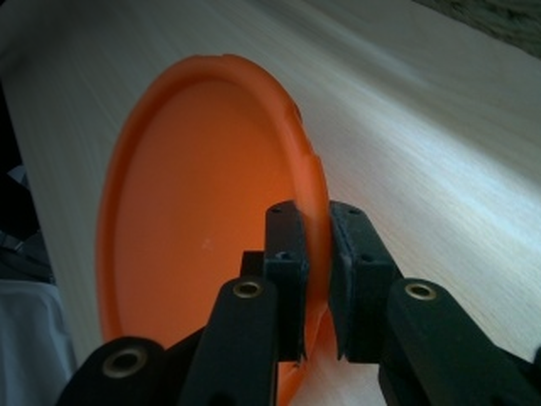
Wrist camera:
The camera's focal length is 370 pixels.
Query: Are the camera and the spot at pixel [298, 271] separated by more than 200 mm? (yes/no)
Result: no
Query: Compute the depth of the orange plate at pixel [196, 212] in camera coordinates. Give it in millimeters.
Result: 165 mm
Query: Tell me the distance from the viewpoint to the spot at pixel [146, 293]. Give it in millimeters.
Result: 177 mm
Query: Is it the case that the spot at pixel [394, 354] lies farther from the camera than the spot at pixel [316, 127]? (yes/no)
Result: no
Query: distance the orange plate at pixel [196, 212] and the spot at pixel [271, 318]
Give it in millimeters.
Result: 111 mm
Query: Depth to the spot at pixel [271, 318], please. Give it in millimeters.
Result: 60 mm
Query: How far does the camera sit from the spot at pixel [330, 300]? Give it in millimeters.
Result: 87 mm
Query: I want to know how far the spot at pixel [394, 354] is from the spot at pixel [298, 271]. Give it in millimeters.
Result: 23 mm
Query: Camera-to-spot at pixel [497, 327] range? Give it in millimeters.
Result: 115 mm
